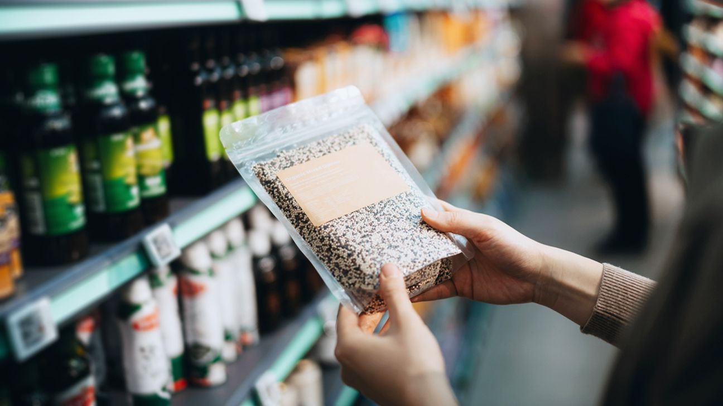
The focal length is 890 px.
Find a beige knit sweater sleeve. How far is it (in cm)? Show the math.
Position in the image: (617, 303)
Endpoints: (598, 337), (633, 274)
Size in the image = √((633 − 598)² + (337 − 274)²) = 72 px
Actual size ≈ 8.4 cm
Distance = focal length × actual size / size in the image = 890 × 8.4 / 72 = 103.8 cm
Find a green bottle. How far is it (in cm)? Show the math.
Position in the image: (50, 175)
Endpoints: (39, 63), (57, 263)
Size in the image = √((57 − 39)² + (263 − 63)²) = 201 px
Actual size ≈ 20.4 cm
Distance = focal length × actual size / size in the image = 890 × 20.4 / 201 = 90.3 cm
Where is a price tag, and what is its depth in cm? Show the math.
Position in the image: (31, 329)
Endpoints: (16, 357), (47, 298)
Size in the image = √((47 − 16)² + (357 − 298)²) = 67 px
Actual size ≈ 6.2 cm
Distance = focal length × actual size / size in the image = 890 × 6.2 / 67 = 82.4 cm
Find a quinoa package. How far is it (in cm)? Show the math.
Position in the image: (344, 195)
Endpoints: (259, 115), (435, 284)
Size in the image = √((435 − 259)² + (284 − 115)²) = 244 px
Actual size ≈ 26.6 cm
Distance = focal length × actual size / size in the image = 890 × 26.6 / 244 = 97.0 cm
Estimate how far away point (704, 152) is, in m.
0.66
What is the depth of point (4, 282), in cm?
83.0
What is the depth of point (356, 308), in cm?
93.6
